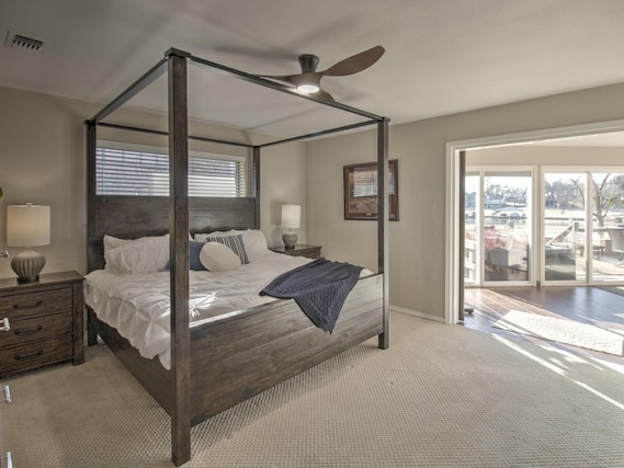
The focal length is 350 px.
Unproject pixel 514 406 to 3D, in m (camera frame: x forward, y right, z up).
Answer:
(2.32, 1.38, -1.17)

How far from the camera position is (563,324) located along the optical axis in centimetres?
386

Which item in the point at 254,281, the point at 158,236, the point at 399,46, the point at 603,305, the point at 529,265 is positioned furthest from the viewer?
the point at 529,265

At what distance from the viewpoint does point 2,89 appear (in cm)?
307

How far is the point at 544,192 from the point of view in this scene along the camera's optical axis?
19.1 feet

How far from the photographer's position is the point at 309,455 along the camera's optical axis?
193cm

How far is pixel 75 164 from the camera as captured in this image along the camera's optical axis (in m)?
3.43

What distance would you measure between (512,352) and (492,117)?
2.35 meters

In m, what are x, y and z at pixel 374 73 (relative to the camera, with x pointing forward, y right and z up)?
(2.74, 0.50, 1.26)

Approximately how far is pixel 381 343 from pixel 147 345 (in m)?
2.09

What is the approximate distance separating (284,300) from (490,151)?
5.03 meters

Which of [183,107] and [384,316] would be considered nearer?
[183,107]

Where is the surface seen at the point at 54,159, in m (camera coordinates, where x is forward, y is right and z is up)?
(3.32, -2.36, 0.68)

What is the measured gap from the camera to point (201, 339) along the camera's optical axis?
1.97 meters

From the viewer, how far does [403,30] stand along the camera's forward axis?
2.06 metres

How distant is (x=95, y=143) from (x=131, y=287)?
62.8 inches

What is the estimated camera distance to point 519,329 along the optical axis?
12.4 ft

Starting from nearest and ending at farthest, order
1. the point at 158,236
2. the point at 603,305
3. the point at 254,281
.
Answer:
the point at 254,281, the point at 158,236, the point at 603,305

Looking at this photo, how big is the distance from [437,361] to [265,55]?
9.23ft

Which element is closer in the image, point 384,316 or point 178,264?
point 178,264

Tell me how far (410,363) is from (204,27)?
2920 millimetres

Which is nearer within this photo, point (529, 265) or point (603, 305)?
point (603, 305)

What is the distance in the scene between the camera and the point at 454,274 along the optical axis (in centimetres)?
403
